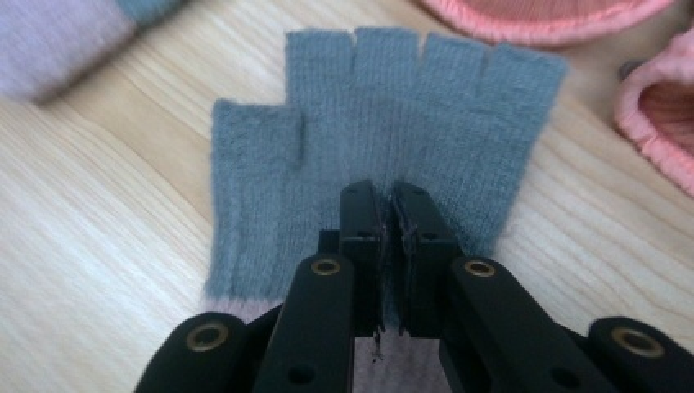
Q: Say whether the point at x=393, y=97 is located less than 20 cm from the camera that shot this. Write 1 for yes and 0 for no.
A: 1
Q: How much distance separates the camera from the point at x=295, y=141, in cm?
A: 10.4 cm.
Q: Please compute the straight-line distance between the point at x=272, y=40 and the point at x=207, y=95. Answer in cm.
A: Straight line: 3.6 cm.
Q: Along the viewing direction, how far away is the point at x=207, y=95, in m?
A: It's 0.141 m away.
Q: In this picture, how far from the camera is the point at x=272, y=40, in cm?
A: Close to 14.9 cm.
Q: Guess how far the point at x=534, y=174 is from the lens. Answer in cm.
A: Close to 13.5 cm.
